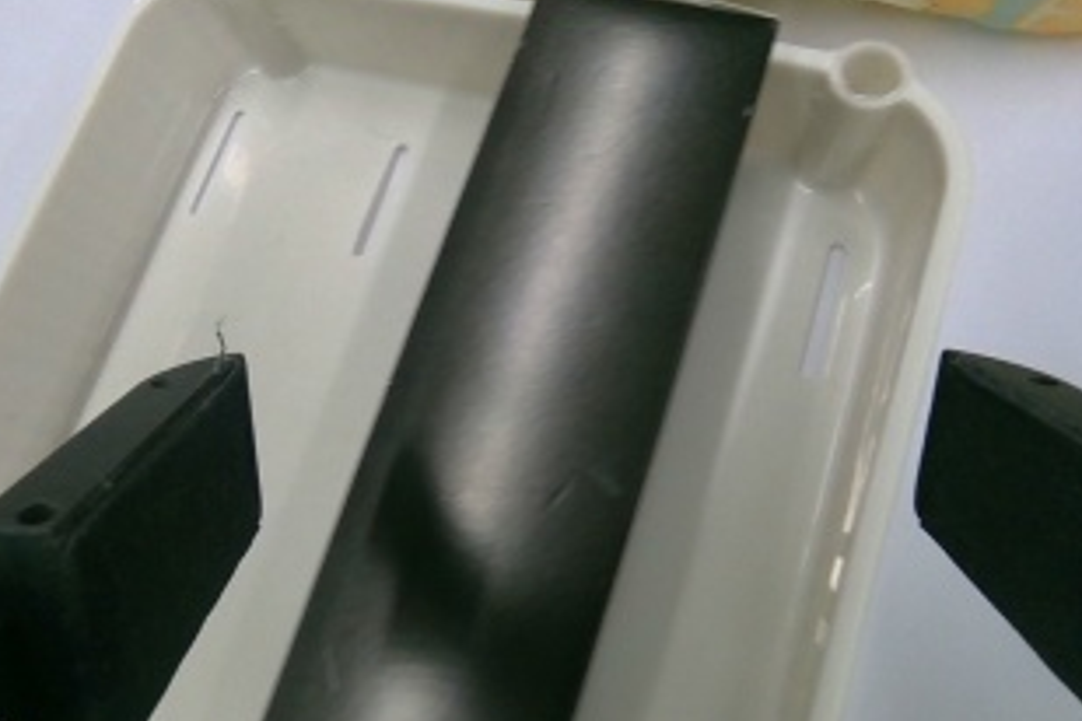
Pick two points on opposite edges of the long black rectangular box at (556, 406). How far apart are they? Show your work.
True size ≈ 4.6 cm
Opposite edges: (405, 351), (652, 441)
Size in the image = √((652 − 405)² + (441 − 351)²) = 263 px
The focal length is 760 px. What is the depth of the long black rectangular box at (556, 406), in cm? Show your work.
Distance from the camera = focal length × true size / size in the image = 760 × 4.6 / 263 = 13.3 cm
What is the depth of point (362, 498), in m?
0.131
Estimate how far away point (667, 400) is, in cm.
12.6
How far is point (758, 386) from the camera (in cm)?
17.9
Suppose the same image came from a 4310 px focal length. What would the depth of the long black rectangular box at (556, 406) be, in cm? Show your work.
Distance from the camera = focal length × true size / size in the image = 4310 × 4.6 / 263 = 75.4 cm
